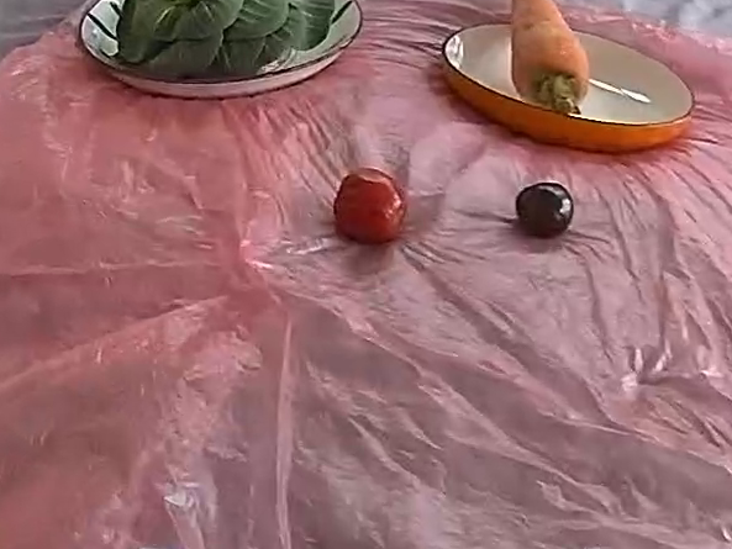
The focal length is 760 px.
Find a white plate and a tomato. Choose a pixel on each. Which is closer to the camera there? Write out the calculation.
White plate: at (100, 24), depth ~ 45.6 cm
Tomato: at (367, 207), depth ~ 33.0 cm
Comparison: 33.0 < 45.6
Closer: tomato
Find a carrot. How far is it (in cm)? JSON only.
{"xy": [546, 58], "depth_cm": 41.6}
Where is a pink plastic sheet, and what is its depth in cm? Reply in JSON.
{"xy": [87, 331], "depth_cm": 27.4}
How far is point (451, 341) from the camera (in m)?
0.300
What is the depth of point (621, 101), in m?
0.463
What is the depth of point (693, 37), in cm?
50.6
